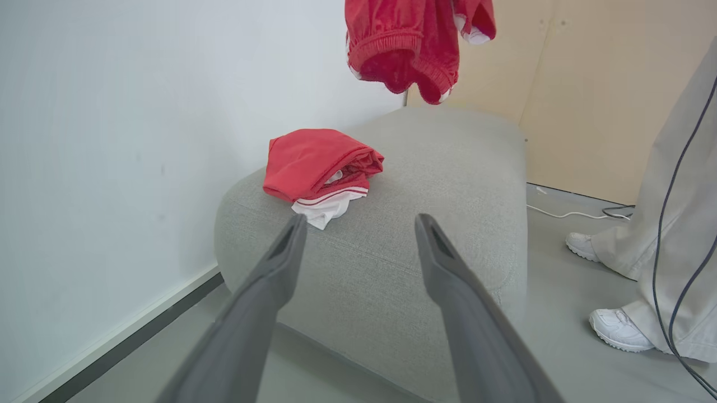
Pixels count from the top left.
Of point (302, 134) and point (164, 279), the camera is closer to point (302, 134).
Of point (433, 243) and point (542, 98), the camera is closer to point (433, 243).
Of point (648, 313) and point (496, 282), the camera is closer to point (496, 282).
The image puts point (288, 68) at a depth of 71.7 cm.
